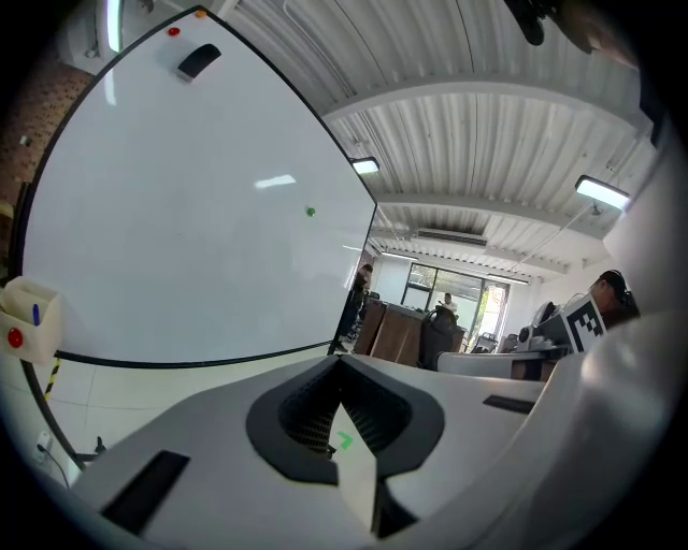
the depth at pixel x=421, y=214? [metres] No need to be exact. Return JSON. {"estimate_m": 3.0}
Relative to the camera, is pixel x=472, y=249 farther off than pixel x=476, y=168? Return JSON. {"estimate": true}
From where this photo was taken, how far away is pixel x=299, y=335? [metres] No need to be exact. Return JSON. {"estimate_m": 0.7}
Give me the range from the camera to pixel x=429, y=220. [metres] No need to be exact. Return JSON. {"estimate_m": 3.2}
